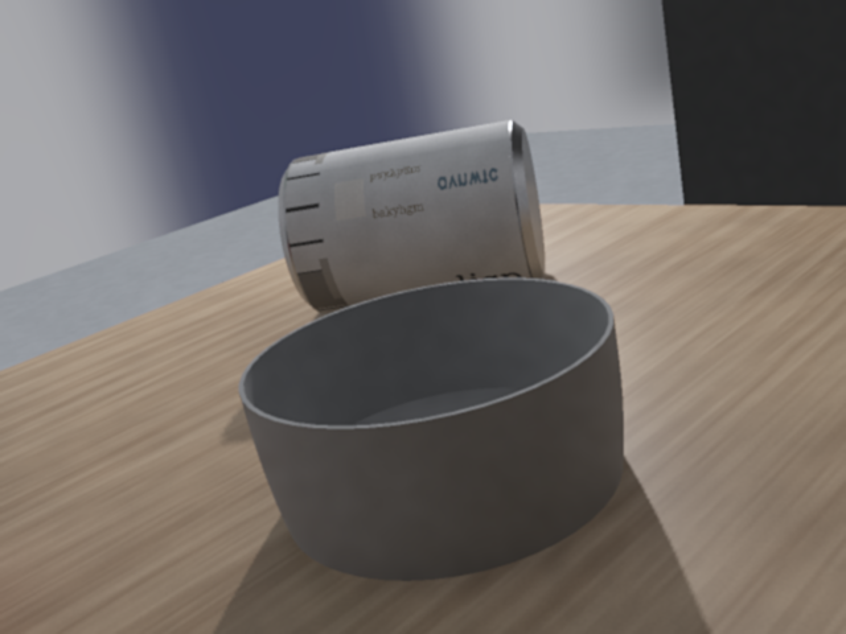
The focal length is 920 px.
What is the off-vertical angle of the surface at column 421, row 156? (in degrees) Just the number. 59
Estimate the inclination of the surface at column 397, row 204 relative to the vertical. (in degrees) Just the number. 24
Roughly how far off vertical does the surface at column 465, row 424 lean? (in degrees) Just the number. 0
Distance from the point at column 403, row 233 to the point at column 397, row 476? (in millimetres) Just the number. 196
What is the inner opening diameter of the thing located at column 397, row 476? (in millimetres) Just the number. 100
